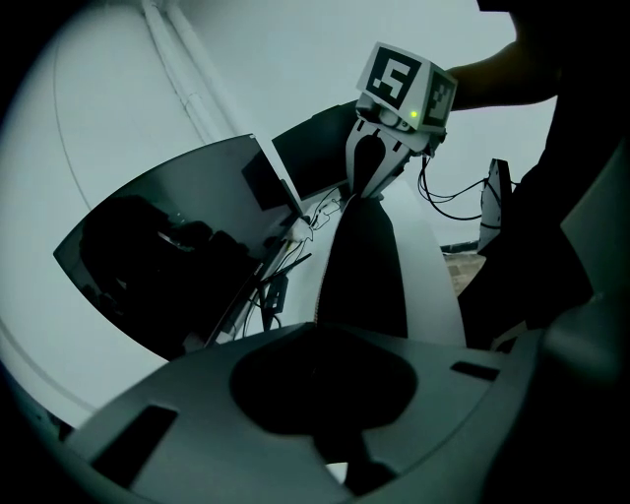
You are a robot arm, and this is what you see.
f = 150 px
Would you say point column 312, row 300 is behind point column 265, row 269, depth-wise, from the camera's view? Return JSON. Answer: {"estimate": false}
Would you say point column 419, row 240 is behind point column 442, row 332, depth-wise, from the camera's view? Return JSON. Answer: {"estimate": true}
Would you say point column 232, row 336 is behind point column 314, row 119, depth-wise, from the camera's view? Return JSON. Answer: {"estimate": false}
Is it more than 860 millimeters from the camera to point column 326, row 155? Return JSON. Answer: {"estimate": false}
How far apart, point to point, are point column 265, row 269 and point column 314, row 119, in millimetres? Return JSON. Answer: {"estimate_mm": 664}
